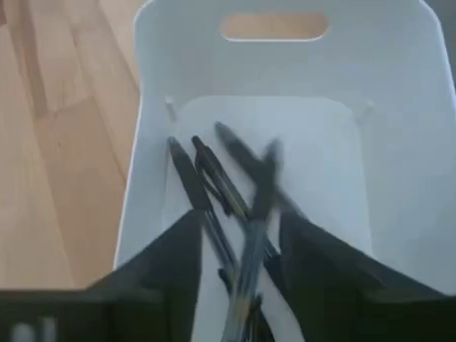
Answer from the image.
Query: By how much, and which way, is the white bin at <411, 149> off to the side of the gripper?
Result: Right by 8.6 cm
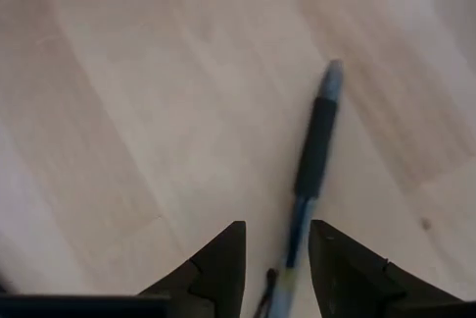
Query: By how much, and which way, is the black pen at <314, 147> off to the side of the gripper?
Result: Right by 1.5 cm
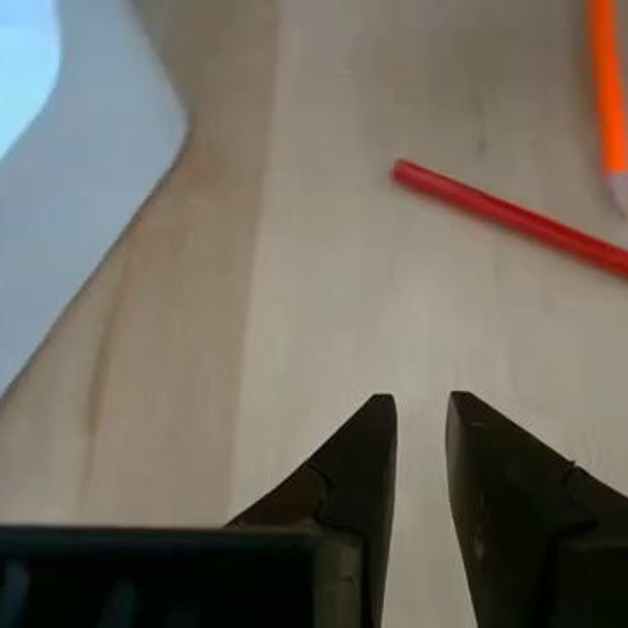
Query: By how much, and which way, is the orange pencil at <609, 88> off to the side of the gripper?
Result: Right by 6.7 cm
